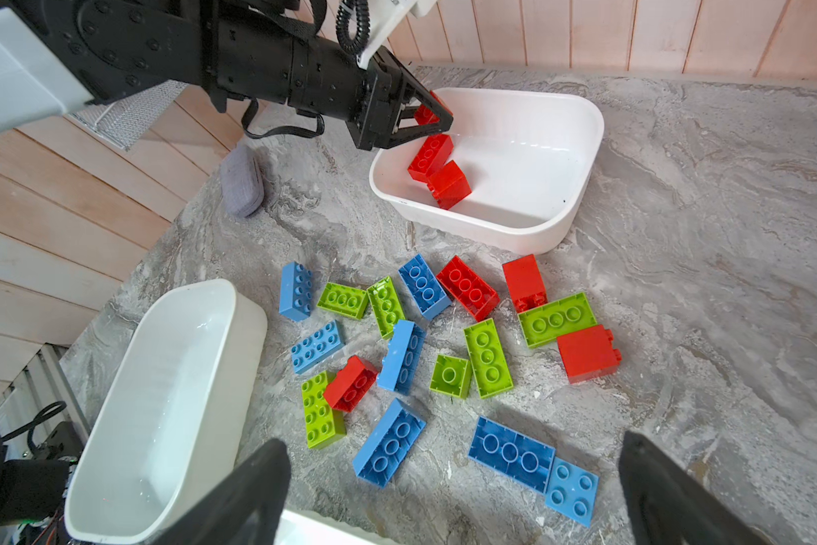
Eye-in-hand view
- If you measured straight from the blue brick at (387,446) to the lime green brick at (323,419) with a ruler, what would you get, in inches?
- About 3.1 in apart.
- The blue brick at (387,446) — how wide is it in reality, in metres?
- About 0.038 m across.
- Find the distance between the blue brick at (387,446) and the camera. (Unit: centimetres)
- Approximately 30.2 cm.
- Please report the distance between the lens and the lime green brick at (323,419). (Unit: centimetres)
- Around 33.6 cm.
